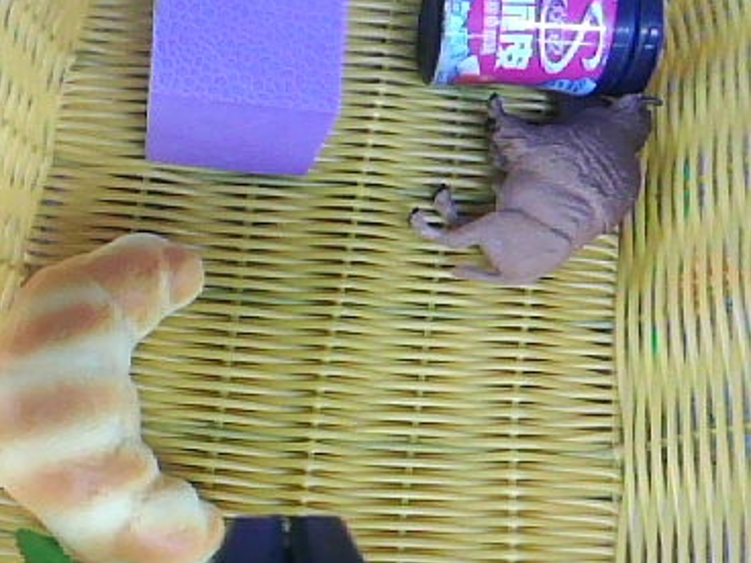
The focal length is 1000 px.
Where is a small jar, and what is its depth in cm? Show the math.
Location: (539, 19)
Endpoints: (420, 14), (664, 31)
Apparent size = √((664 - 420)² + (31 - 14)²) = 245 px
Real size ≈ 8.5 cm
Distance from the camera = focal length · real size / apparent size = 1000 · 8.5 / 245 = 34.7 cm
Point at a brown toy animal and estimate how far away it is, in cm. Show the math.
Location: (549, 209)
Endpoints: (476, 278), (599, 100)
Apparent size = √((599 - 476)² + (278 - 100)²) = 216 px
Real size ≈ 7.8 cm
Distance from the camera = focal length · real size / apparent size = 1000 · 7.8 / 216 = 36.1 cm
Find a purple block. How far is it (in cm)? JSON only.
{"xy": [243, 49], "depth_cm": 31.5}
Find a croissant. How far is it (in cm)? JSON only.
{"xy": [90, 404], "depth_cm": 30.0}
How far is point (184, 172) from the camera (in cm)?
36.2
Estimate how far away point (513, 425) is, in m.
0.35
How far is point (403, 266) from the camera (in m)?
0.36
